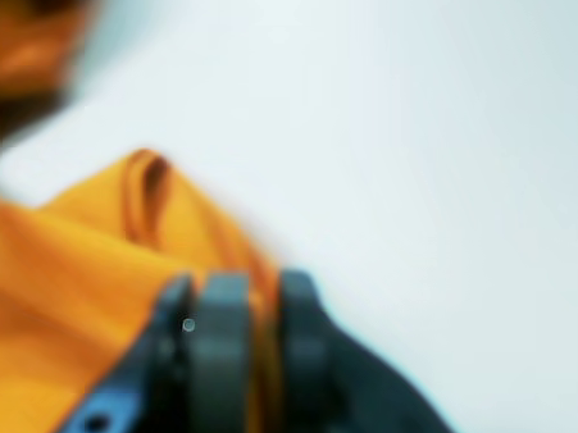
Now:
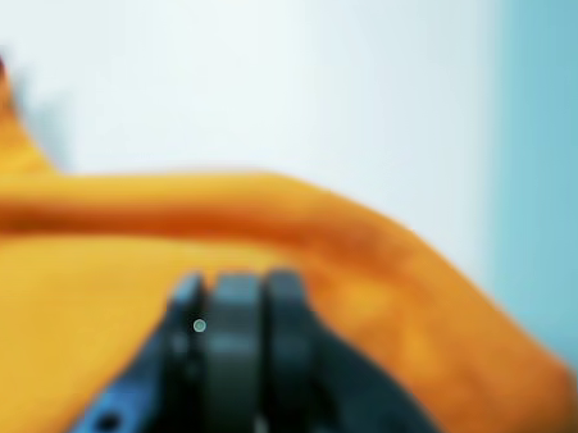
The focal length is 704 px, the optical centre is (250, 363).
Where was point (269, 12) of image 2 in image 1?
out of view
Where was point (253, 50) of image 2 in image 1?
out of view
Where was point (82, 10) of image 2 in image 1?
out of view
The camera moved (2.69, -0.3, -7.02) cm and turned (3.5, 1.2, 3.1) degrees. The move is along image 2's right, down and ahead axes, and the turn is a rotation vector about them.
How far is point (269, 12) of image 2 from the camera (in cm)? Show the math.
In image 1: out of view, so can't triangulate
Estimated depth ~ 28.9 cm
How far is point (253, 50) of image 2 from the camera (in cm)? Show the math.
In image 1: out of view, so can't triangulate
Estimated depth ~ 28.3 cm
